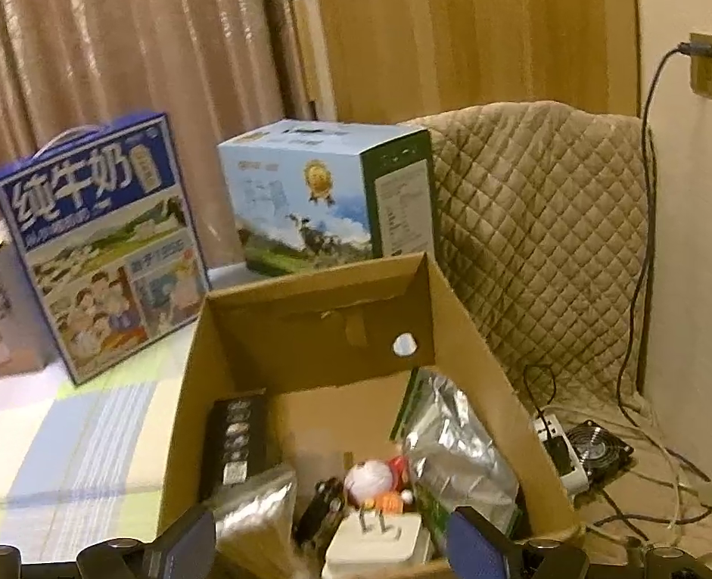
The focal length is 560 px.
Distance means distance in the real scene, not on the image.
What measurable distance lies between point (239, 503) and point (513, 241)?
64.5 cm

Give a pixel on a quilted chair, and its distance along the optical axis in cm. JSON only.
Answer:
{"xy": [545, 238], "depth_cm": 85.4}

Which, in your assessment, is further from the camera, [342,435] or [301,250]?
[301,250]

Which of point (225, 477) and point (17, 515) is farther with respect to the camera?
point (17, 515)

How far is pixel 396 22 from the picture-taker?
753 mm

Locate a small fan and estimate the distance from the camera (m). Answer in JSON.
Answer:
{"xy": [598, 449], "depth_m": 0.811}

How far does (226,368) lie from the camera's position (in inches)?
20.77

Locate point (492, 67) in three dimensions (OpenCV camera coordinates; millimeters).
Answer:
(204, -339, 795)

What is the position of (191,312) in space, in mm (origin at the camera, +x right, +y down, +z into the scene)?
(-220, 27, 739)

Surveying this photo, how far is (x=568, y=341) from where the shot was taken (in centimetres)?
91.3

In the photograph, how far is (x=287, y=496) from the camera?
322 millimetres

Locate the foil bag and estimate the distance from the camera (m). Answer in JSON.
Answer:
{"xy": [454, 457], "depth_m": 0.376}

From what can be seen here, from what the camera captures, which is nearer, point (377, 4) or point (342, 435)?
point (342, 435)

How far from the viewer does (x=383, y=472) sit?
40.4cm

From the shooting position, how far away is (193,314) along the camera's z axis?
0.741m

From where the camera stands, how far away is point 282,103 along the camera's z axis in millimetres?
1544

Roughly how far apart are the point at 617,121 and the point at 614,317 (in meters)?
0.330

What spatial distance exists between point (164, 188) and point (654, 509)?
0.822 metres

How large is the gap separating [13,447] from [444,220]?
25.76 inches

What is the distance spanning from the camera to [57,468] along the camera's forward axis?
51.5cm
